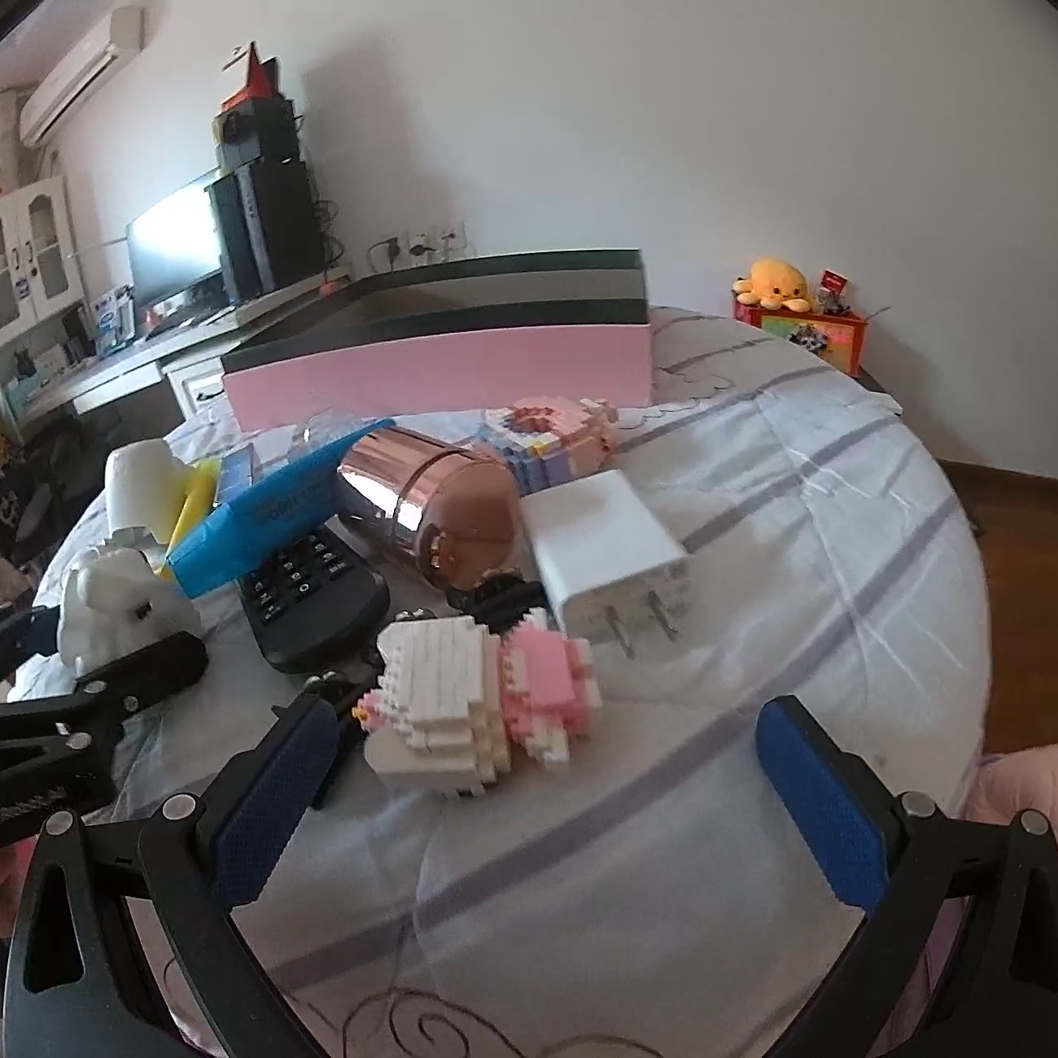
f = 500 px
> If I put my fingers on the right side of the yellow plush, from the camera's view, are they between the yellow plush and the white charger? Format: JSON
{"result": "no"}
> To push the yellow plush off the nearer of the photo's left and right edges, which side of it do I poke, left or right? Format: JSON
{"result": "left"}
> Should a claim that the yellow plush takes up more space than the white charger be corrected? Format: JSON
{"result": "no"}
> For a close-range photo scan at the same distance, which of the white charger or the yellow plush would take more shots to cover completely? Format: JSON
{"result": "the yellow plush"}
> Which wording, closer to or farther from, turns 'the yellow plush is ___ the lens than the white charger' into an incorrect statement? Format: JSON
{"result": "closer to"}
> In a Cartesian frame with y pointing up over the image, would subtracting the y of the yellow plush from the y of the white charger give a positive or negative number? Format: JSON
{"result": "negative"}
